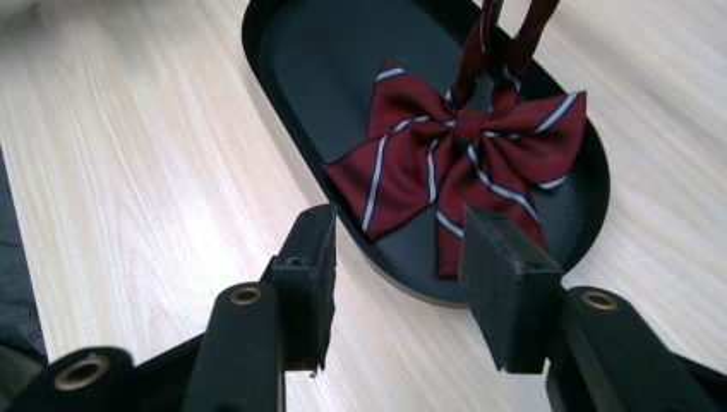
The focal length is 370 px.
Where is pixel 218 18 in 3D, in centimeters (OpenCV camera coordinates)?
(-12.6, -16.4, 32.3)

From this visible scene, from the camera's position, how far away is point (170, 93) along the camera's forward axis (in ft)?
0.977

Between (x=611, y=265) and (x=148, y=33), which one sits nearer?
(x=611, y=265)

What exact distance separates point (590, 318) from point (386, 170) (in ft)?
0.607

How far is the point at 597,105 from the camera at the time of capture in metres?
0.255

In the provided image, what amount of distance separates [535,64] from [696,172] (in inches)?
4.75

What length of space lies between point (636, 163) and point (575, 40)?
0.106m

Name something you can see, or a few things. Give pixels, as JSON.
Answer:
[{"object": "striped red bow tie", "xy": [455, 150]}]

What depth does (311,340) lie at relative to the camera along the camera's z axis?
2.90 inches

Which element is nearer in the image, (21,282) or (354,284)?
(354,284)

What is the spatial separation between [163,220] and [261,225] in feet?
0.233

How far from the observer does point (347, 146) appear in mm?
261

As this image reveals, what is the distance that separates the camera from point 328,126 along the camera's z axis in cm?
26.8

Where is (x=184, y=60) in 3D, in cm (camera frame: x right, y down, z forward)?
(-14.9, -12.1, 30.9)

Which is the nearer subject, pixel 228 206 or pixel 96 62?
pixel 228 206

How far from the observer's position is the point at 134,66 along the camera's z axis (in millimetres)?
313

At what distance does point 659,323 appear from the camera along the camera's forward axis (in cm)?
20.3

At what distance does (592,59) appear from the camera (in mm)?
269
